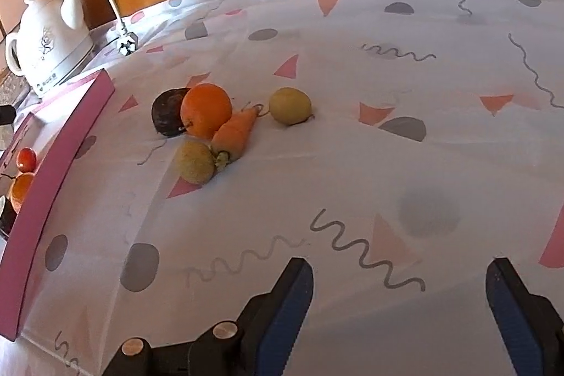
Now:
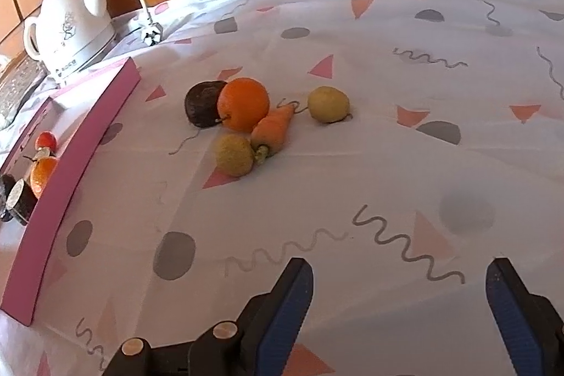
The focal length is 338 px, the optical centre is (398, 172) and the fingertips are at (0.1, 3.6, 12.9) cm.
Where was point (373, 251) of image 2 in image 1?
[329, 257]
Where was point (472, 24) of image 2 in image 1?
[443, 15]
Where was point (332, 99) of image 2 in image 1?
[292, 101]
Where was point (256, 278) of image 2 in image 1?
[215, 287]
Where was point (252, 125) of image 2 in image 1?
[214, 131]
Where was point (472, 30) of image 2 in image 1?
[443, 21]
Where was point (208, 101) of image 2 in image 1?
[173, 109]
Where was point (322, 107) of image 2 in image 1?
[282, 109]
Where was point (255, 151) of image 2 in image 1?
[215, 158]
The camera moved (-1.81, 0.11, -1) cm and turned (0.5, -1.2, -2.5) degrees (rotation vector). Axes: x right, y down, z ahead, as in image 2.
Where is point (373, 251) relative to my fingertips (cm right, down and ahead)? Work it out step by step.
In image 1: (329, 257)
Lens distortion: small
Corrected for the turn = (329, 257) rotated by (-0.5, 1.2, 2.5) degrees = (333, 257)
Parallax in x = 333 - 373 = -40 px
Pixels from centre = 333 - 398 = -65 px
Depth = (focal length * move right - pixels from centre * move ahead) / parallax = (338 * (-1.81) - (-65) * (-1)) / (-40) = (-611.78 - 65) / (-40) = -676.78 / (-40) = 16.9 cm
Right of the camera = (x - centre x) * depth / focal length = (373 - 398) * 16.9 / 338 = -1.2 cm
Down from the camera = (y - centre y) * depth / focal length = (251 - 172) * 16.9 / 338 = 3.9 cm
From the fingertips = (right, down, depth) - fingertips = (-1.2, 3.9, 16.9) - (0.1, 3.6, 12.9) = (-1.3, 0.3, 4.0) cm
Between the fingers? no
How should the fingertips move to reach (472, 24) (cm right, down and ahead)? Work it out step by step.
In image 1: (443, 15)
Lens distortion: too large to triangulate
Depth ~ 30.8 cm
Right of the camera ~ 7.4 cm
Down from the camera ~ -14.7 cm
From the fingertips = (right, down, depth) - fingertips = (7.4, -14.7, 30.8) - (0.1, 3.6, 12.9) = (7.3, -18.3, 17.9) cm
Between the fingers? no
